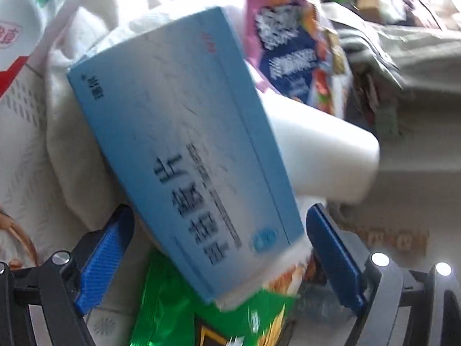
(1) Do you know how wide the pale blue carton is in metres?
Solution: 0.069 metres, roughly.
